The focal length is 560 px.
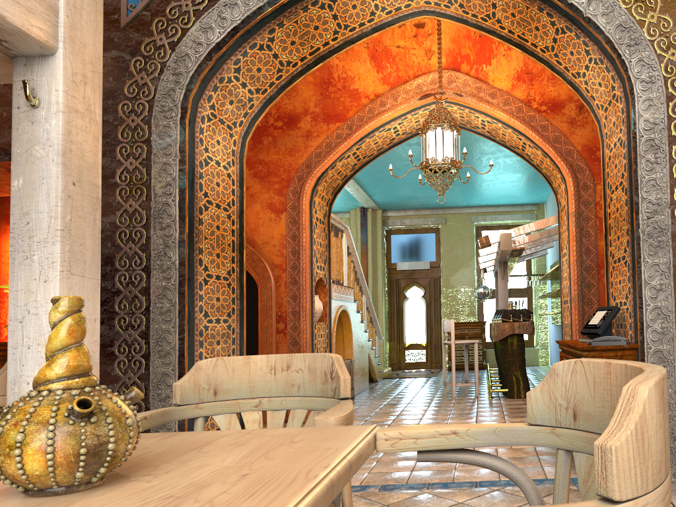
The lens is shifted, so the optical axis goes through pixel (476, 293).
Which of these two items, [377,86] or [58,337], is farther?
[377,86]

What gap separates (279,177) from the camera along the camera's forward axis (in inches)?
305

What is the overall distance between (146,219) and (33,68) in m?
2.28

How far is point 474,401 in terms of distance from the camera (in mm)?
8931

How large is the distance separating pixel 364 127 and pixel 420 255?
26.5 ft

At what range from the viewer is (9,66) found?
2457 mm

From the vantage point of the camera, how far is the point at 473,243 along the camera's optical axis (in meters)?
15.5

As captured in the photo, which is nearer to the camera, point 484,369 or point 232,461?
point 232,461

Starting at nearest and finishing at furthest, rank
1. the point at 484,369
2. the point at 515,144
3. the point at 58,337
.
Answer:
the point at 58,337 < the point at 515,144 < the point at 484,369

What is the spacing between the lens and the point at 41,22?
7.51 feet

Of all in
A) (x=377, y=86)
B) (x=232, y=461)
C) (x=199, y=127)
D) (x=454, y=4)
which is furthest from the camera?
(x=377, y=86)

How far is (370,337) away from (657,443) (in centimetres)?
1183

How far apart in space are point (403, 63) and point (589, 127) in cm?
267

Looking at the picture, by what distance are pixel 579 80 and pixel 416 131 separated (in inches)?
153

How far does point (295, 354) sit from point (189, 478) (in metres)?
1.18

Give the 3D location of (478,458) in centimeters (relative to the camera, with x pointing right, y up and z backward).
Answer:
(2, -41, -140)

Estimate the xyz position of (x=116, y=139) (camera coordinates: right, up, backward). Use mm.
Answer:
(-2904, 1245, -4540)

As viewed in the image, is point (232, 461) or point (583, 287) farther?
point (583, 287)

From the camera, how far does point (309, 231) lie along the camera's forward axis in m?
7.77

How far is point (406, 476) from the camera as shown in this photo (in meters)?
4.67

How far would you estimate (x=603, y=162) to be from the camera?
554 centimetres

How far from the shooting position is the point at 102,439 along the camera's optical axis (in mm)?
944

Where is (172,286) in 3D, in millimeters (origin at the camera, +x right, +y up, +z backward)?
(-2340, 54, -4370)
